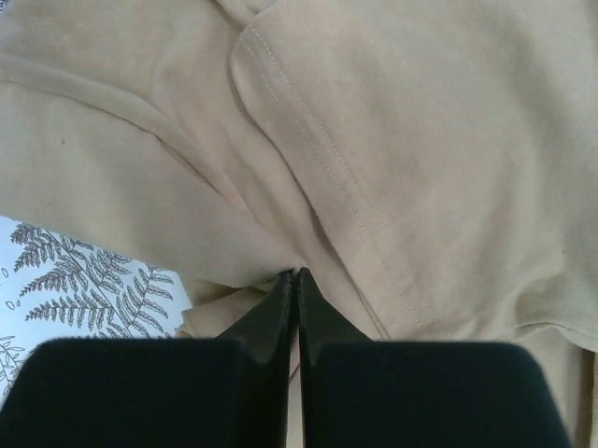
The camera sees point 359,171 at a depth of 16 cm.
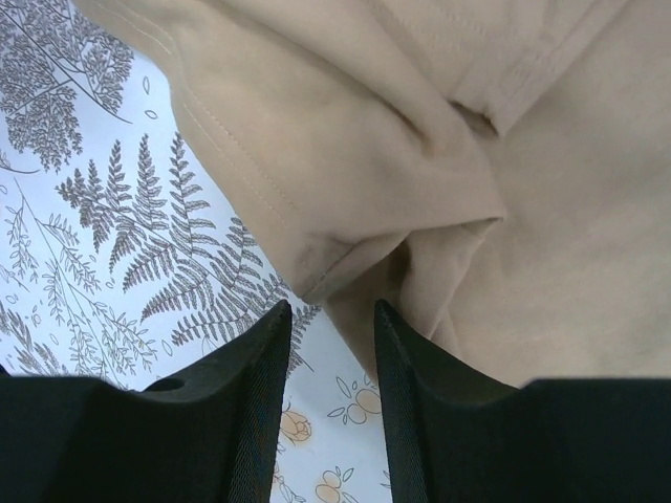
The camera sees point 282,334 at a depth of 12 cm.
